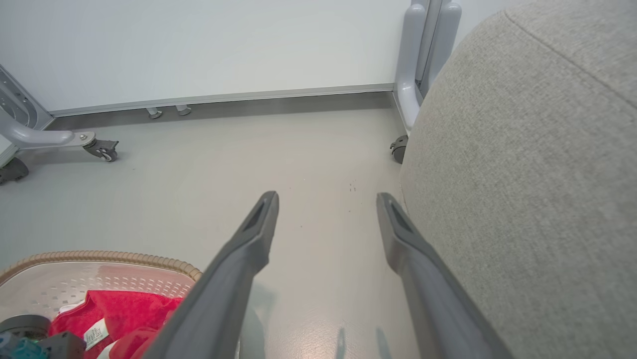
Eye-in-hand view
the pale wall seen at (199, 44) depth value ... 51.2 cm.
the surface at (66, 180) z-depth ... 58.1 cm.
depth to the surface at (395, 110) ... 61.9 cm.
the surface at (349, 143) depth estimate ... 56.3 cm.
